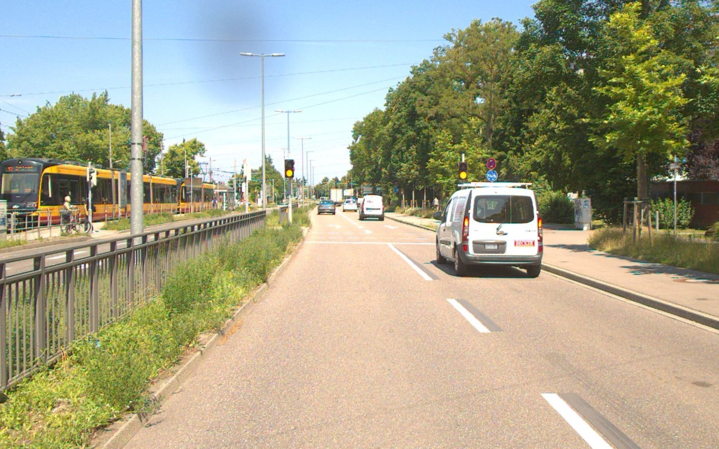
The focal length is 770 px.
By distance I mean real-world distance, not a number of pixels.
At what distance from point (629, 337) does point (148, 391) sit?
5.61 meters

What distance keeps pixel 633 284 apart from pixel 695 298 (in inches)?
71.7

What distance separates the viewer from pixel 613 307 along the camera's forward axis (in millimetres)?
11253

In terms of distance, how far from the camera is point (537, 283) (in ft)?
47.7

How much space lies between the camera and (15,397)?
16.9 feet

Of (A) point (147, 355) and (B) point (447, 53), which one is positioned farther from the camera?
(B) point (447, 53)

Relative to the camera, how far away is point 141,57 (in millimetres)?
10715

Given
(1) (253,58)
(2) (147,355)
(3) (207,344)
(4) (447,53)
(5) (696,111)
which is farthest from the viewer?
(4) (447,53)

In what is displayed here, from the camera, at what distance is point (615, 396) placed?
6162 millimetres

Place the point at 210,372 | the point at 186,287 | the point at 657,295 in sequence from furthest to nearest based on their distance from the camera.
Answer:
the point at 657,295 → the point at 186,287 → the point at 210,372

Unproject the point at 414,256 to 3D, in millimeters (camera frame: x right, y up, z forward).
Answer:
(1518, -833, 21391)

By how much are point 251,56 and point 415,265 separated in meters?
24.9

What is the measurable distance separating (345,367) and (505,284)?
25.3 ft

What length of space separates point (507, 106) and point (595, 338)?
55.4 m

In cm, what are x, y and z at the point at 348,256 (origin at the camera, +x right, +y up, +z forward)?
(-30, -82, 2127)

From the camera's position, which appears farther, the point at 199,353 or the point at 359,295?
the point at 359,295

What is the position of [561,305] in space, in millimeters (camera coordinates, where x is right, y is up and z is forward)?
(2973, -1136, 11356)

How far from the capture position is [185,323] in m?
7.70

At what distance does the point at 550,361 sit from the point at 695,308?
4.04 m

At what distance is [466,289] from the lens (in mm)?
13485

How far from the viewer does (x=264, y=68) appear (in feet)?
133

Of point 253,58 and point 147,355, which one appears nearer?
point 147,355

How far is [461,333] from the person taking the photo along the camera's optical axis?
9.02m
